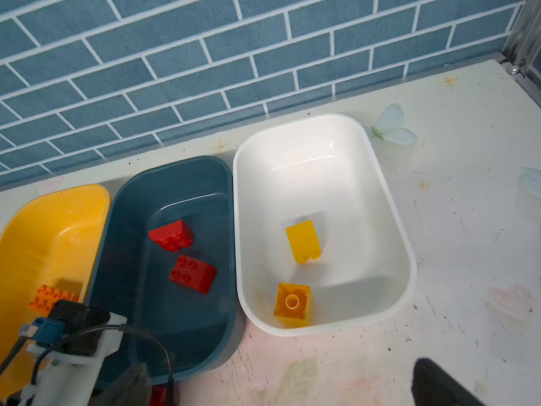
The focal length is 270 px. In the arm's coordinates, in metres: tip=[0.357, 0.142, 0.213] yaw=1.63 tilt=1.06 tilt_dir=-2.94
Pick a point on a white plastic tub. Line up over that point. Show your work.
White plastic tub: at (307, 170)
Spot straight below the gripper: (325, 393)
Gap right in the image: about 0.001 m
Gap up in the image: about 0.257 m
Image right, in the arm's axes = (cos(yaw), sin(yaw)) = (cos(1.63), sin(1.63)) = (-0.059, 0.998)
Image up, in the arm's axes = (-sin(yaw), cos(yaw)) = (-0.998, -0.059)
Move = gap right * image right + gap up * image up = 0.001 * (-0.059, 0.998) + 0.257 * (-0.998, -0.059) = (-0.257, -0.014) m
Goal = tip + move = (0.357, 0.142) + (-0.257, -0.014) = (0.100, 0.128) m
Length of the move = sqrt((-0.257)^2 + (-0.014)^2) = 0.257 m
Lined up before the move (within 0.02 m)? 0.257 >= 0.02, so no
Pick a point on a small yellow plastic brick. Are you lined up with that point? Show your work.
Small yellow plastic brick: at (301, 233)
Spot straight below the gripper: (325, 393)
Gap right in the image: about -0.008 m
Gap up in the image: about 0.145 m
Image right, in the arm's axes = (cos(yaw), sin(yaw)) = (cos(1.63), sin(1.63)) = (-0.059, 0.998)
Image up, in the arm's axes = (-sin(yaw), cos(yaw)) = (-0.998, -0.059)
Move = gap right * image right + gap up * image up = -0.008 * (-0.059, 0.998) + 0.145 * (-0.998, -0.059) = (-0.144, -0.017) m
Goal = tip + move = (0.357, 0.142) + (-0.144, -0.017) = (0.213, 0.125) m
Length of the move = sqrt((-0.144)^2 + (-0.017)^2) = 0.145 m
Lined up (within 0.02 m)? 0.145 >= 0.02, so no
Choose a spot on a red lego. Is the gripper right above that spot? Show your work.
Red lego: at (192, 273)
Spot straight below the gripper: (325, 393)
Gap right in the image: about -0.146 m
Gap up in the image: about 0.118 m
Image right, in the arm's axes = (cos(yaw), sin(yaw)) = (cos(1.63), sin(1.63)) = (-0.059, 0.998)
Image up, in the arm's axes = (-sin(yaw), cos(yaw)) = (-0.998, -0.059)
Move = gap right * image right + gap up * image up = -0.146 * (-0.059, 0.998) + 0.118 * (-0.998, -0.059) = (-0.109, -0.153) m
Goal = tip + move = (0.357, 0.142) + (-0.109, -0.153) = (0.248, -0.011) m
Length of the move = sqrt((-0.109)^2 + (-0.153)^2) = 0.188 m
Lined up (within 0.02 m)? 0.188 >= 0.02, so no
